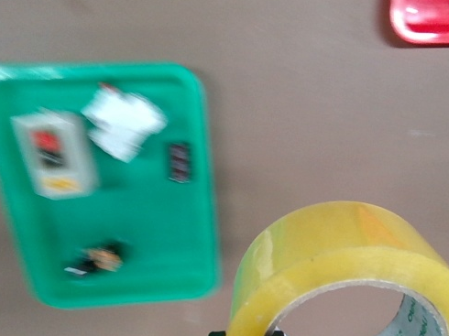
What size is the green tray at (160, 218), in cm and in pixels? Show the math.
Actual size ~ 33.6 cm
Opposite edges: (88, 65), (108, 304)
Size in the image = sqrt((108 - 88)**2 + (304 - 65)**2) = 240 px
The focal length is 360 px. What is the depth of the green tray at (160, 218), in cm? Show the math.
Distance from the camera = focal length * actual size / size in the image = 360 * 33.6 / 240 = 50.4 cm
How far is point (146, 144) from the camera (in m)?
0.48
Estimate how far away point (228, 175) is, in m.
0.51
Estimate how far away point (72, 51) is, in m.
0.43
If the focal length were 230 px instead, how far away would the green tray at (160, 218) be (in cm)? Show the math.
Distance from the camera = focal length * actual size / size in the image = 230 * 33.6 / 240 = 32.2 cm
